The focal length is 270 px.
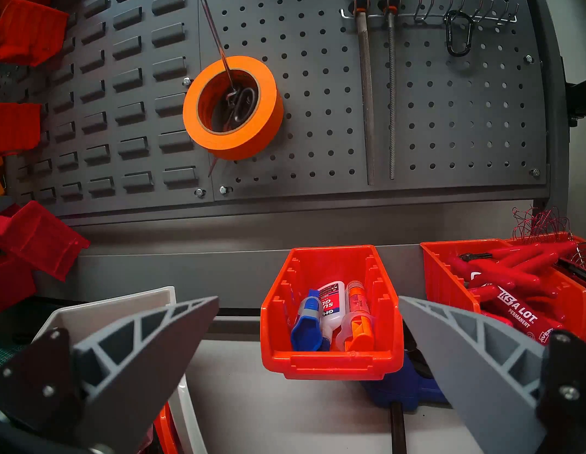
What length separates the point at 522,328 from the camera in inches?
6.63

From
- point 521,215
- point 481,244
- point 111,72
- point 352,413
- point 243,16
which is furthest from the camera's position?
point 521,215

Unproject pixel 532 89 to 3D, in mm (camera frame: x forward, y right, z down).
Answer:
(275, 310, -181)

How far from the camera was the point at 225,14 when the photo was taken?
322 millimetres

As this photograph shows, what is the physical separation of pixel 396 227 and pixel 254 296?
0.878ft

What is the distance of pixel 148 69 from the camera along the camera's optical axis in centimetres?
35.2

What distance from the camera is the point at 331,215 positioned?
46.1 centimetres

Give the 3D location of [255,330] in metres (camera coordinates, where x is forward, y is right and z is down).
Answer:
(0.446, -0.065, 0.176)

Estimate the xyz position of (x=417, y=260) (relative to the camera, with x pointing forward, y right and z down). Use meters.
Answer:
(0.313, 0.152, 0.041)

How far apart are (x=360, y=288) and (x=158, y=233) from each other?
0.417 m

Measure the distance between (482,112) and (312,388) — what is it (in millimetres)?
402

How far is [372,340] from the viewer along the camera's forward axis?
20.0cm

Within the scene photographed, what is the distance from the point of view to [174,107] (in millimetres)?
357

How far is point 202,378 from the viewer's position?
1.107ft

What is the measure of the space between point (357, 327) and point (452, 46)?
0.345m

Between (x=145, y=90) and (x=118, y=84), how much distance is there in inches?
2.07

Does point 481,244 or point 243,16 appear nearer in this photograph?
point 481,244

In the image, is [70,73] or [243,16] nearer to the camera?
[243,16]

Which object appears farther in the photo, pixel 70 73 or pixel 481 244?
pixel 70 73

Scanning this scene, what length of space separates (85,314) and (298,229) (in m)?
0.332

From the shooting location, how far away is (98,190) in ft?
1.327

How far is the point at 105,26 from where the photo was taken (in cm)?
34.8

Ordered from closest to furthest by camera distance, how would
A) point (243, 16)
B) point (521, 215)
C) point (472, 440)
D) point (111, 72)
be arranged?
point (472, 440) < point (243, 16) < point (111, 72) < point (521, 215)
